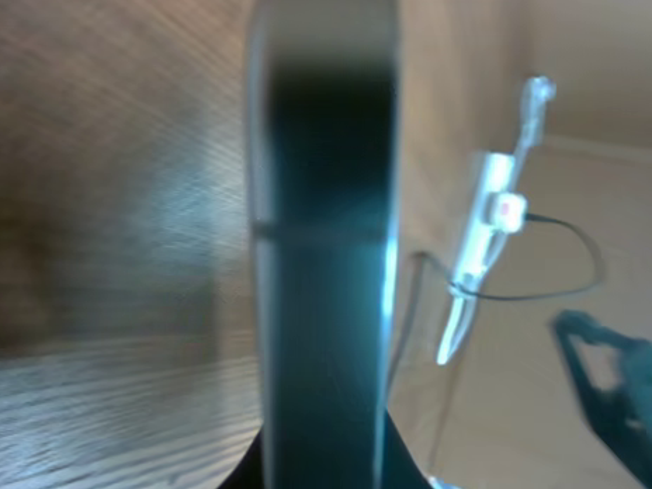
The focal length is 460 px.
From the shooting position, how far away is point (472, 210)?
583mm

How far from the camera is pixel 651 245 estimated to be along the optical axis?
853mm

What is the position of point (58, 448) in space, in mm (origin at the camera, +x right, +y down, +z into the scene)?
(-72, 55, 123)

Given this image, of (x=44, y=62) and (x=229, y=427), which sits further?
(x=229, y=427)

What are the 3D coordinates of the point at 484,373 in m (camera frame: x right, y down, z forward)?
(0.323, 0.262, 0.924)

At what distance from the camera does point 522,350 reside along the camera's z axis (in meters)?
0.902

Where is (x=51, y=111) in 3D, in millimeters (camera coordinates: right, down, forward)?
(-60, -29, 99)

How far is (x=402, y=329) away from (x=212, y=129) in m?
0.317

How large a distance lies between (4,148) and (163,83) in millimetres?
44

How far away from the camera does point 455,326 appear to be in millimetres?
703

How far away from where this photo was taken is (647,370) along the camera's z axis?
188 mm

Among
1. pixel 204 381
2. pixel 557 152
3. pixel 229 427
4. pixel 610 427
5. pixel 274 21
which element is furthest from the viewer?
pixel 557 152

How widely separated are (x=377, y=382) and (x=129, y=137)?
0.095m

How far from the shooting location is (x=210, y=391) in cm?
17.8

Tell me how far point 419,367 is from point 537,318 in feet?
1.566

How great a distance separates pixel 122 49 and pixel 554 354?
95.3 cm

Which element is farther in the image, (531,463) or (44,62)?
(531,463)

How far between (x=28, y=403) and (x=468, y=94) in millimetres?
402

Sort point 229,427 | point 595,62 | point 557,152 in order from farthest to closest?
1. point 557,152
2. point 595,62
3. point 229,427

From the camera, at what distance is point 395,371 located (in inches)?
17.08

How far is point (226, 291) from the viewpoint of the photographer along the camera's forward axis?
17.1 centimetres

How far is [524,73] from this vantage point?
27.34 inches
